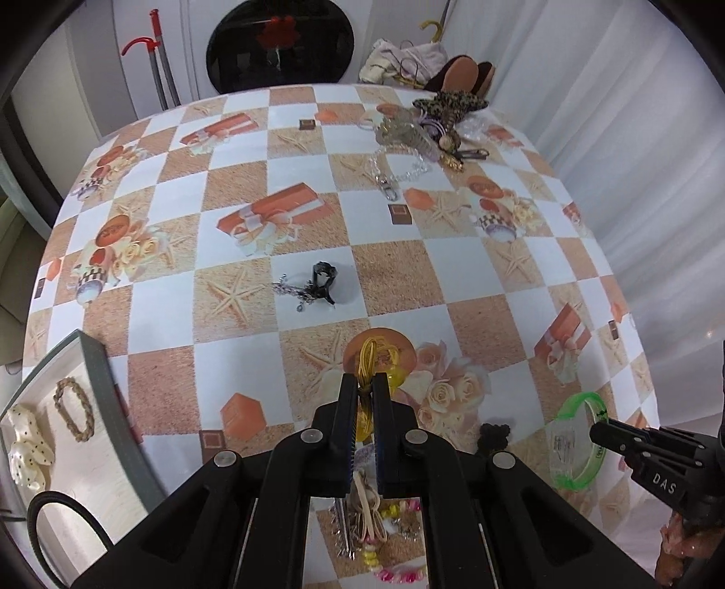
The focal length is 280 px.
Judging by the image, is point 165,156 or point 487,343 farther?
point 165,156

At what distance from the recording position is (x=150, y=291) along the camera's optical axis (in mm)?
184

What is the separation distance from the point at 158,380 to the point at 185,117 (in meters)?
0.365

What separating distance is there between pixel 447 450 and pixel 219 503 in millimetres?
64

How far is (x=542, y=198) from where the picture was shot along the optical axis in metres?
0.320

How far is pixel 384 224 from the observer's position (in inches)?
9.65

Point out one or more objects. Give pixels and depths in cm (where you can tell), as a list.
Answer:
- braided ring [75,410]
- grey-edged tray [98,381]
- dotted white bow [27,446]
- yellow cord bracelet [374,358]
- checked tablecloth [453,277]: 23.6 cm

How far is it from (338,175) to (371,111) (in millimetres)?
157

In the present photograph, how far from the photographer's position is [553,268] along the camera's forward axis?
0.880 ft

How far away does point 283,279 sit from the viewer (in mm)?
208

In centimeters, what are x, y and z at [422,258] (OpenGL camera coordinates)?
(4.9, 4.5, -23.7)

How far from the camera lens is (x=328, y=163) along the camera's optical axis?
266mm

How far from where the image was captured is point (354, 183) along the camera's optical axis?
0.260 m

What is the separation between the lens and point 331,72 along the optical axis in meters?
0.708

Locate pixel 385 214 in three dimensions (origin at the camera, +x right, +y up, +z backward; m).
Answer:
(0.018, 0.089, -0.250)

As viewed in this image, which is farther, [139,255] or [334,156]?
[334,156]

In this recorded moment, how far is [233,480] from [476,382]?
18.9cm

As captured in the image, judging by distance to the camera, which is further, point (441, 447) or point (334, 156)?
point (334, 156)
